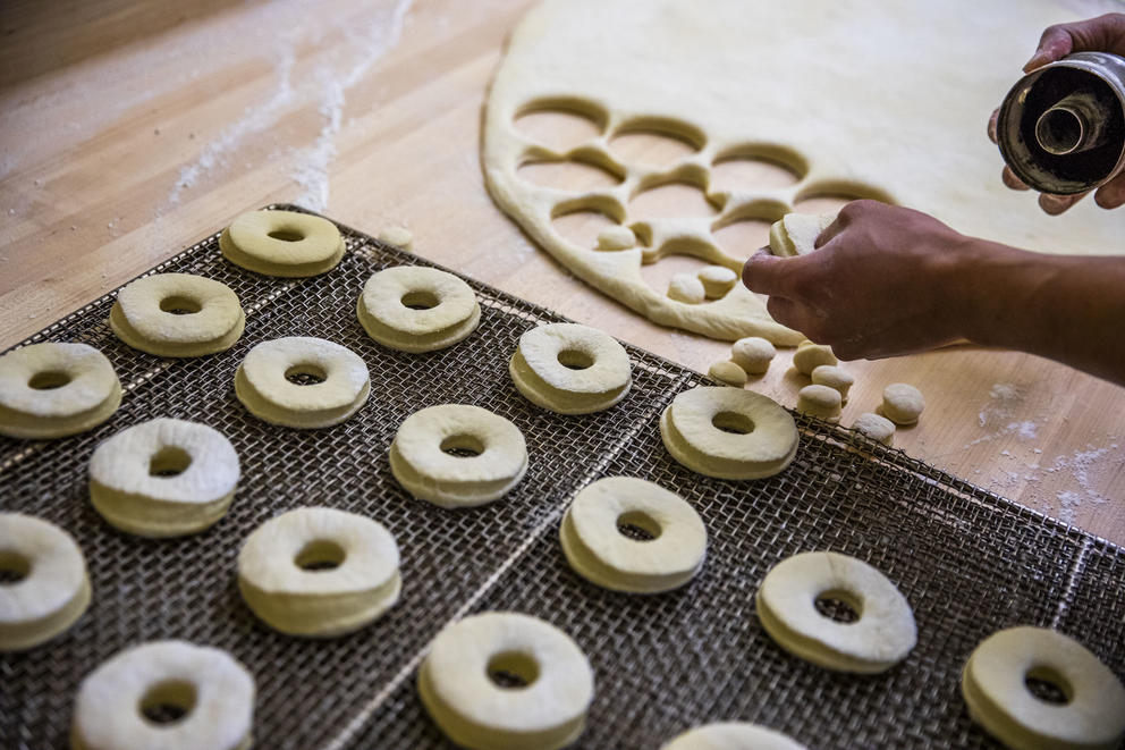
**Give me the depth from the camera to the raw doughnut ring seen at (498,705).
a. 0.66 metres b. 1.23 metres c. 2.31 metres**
a.

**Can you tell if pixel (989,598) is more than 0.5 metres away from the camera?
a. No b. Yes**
b.

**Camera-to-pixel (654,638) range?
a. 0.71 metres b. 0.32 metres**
a.

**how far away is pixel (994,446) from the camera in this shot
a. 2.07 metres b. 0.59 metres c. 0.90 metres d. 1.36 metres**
c.

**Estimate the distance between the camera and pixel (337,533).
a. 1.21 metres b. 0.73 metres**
b.

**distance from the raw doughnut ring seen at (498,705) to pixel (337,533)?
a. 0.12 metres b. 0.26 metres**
a.

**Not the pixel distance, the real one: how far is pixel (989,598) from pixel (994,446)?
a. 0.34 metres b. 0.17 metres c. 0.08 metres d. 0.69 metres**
b.

